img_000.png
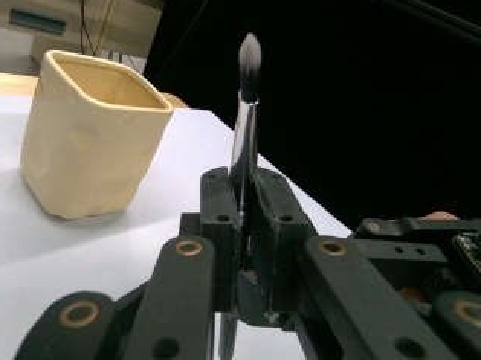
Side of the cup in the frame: left.
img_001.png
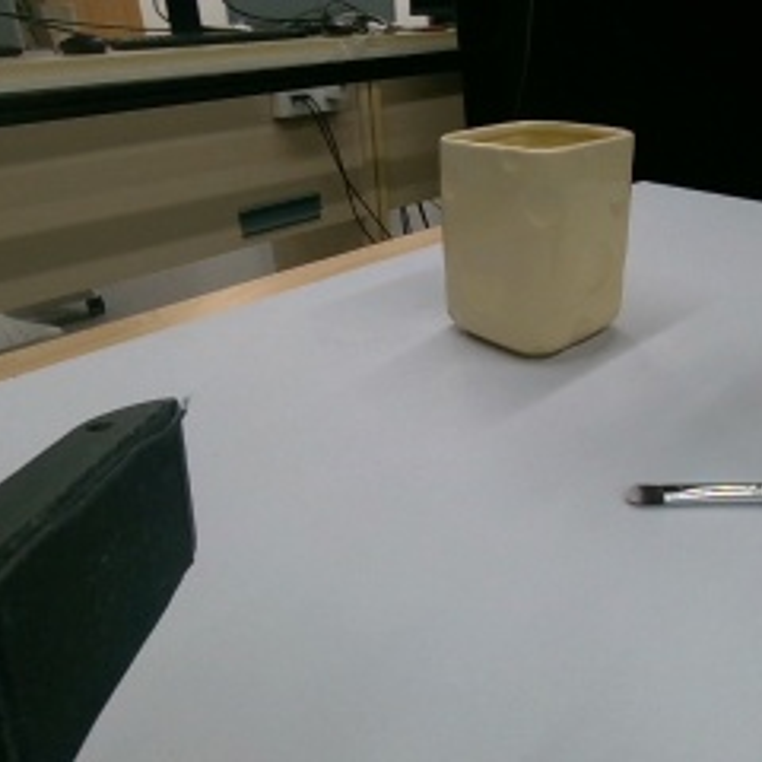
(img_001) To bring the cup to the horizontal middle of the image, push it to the left.
